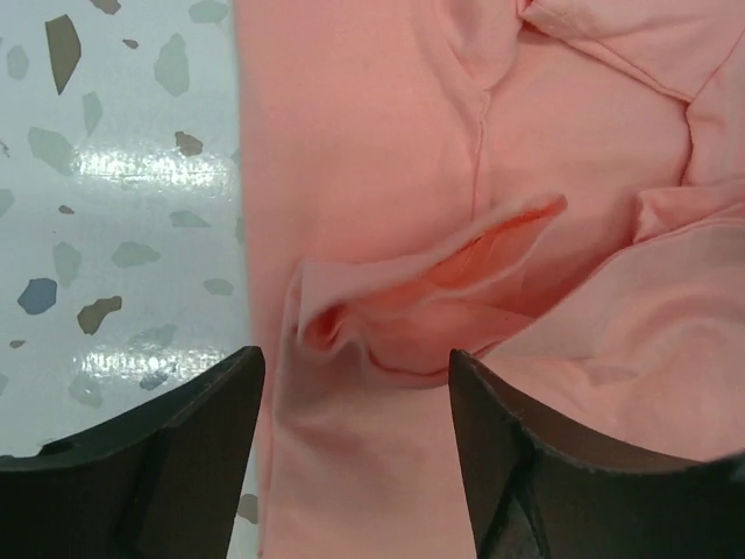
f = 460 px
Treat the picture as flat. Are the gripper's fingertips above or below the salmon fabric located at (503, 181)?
below

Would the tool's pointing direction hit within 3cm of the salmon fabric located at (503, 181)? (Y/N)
N

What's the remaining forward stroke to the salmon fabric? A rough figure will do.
approximately 8cm

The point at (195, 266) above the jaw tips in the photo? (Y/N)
Y

